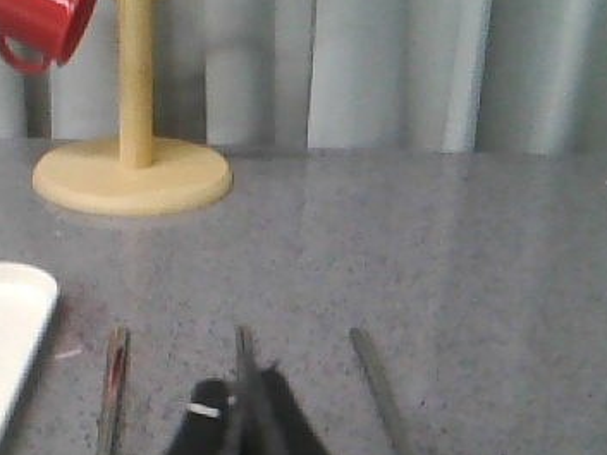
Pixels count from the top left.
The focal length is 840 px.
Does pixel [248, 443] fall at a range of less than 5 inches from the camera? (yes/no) yes
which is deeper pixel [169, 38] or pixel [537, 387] Pixel [169, 38] is the farther one.
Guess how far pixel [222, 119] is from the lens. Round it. 29 inches or so.
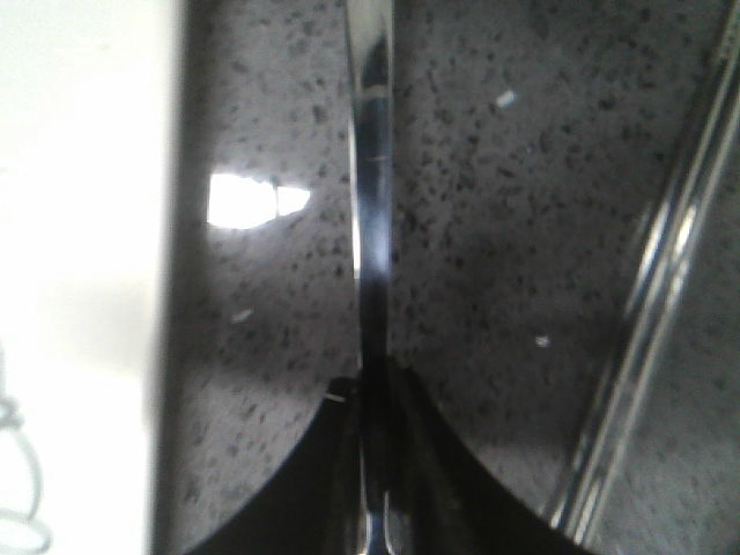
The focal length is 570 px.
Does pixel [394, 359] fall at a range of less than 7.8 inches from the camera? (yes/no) yes
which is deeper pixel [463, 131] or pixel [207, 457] Pixel [207, 457] is the farther one.
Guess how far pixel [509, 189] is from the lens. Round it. 5 inches or so.
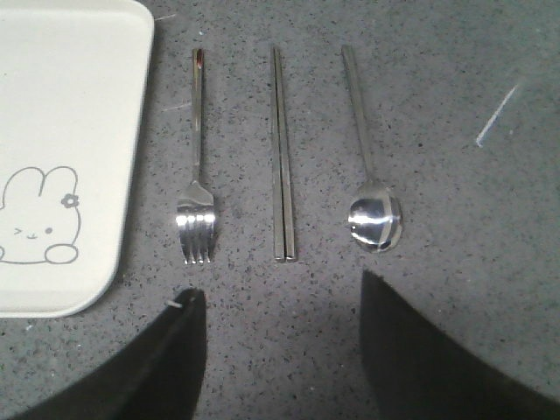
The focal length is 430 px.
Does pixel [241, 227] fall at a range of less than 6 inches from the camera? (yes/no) no
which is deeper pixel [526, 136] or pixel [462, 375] Pixel [526, 136] is the farther one.
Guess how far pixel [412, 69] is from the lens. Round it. 14 inches or so.
